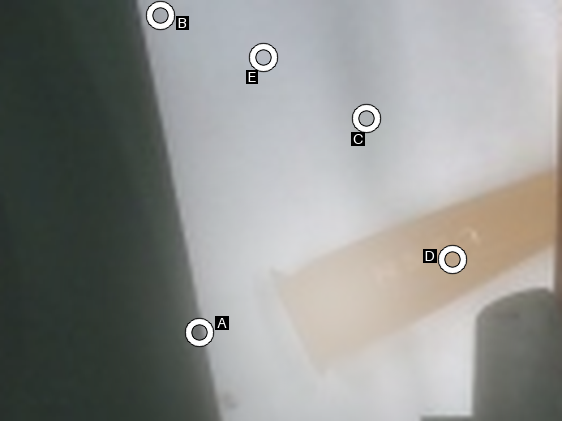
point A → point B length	6 centimetres
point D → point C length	4 centimetres
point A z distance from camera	18 centimetres
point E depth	19 centimetres
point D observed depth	16 centimetres
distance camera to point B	19 centimetres
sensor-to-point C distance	18 centimetres
